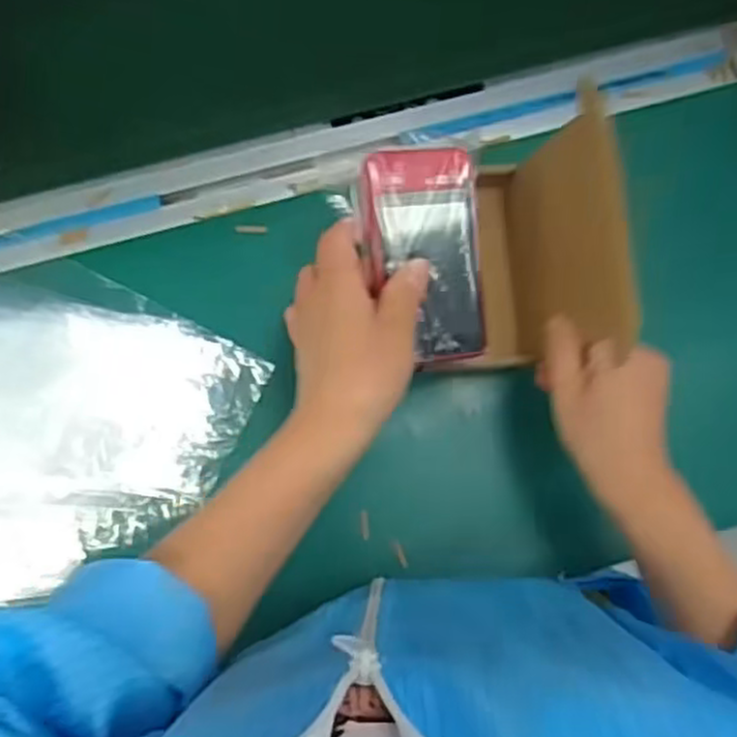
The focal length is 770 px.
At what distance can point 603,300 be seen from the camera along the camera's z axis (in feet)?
1.429

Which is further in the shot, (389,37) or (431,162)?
(389,37)

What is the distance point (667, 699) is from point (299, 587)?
288mm

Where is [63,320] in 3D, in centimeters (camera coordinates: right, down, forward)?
(-20.0, -3.1, 50.7)

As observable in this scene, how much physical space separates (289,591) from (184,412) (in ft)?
0.446

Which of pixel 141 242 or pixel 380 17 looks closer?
pixel 141 242

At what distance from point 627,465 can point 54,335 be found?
364mm

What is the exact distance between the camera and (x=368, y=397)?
0.386 meters

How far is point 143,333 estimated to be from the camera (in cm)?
51.2

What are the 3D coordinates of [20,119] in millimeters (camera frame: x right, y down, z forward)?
(-367, -263, 816)

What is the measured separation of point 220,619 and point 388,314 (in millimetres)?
172

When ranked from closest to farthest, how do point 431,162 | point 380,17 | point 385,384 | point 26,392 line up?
point 385,384 < point 431,162 < point 26,392 < point 380,17

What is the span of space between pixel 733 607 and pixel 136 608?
0.282 meters

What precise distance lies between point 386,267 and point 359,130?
0.561 ft

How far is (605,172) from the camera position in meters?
0.420

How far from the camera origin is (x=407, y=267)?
423 millimetres

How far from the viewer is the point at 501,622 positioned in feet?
1.065

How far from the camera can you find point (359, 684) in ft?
0.815

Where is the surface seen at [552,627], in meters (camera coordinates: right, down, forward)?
(0.076, 0.106, 0.317)

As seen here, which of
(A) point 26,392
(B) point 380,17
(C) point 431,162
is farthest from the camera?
(B) point 380,17

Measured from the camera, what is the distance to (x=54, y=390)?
0.504m

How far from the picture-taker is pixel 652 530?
1.332ft
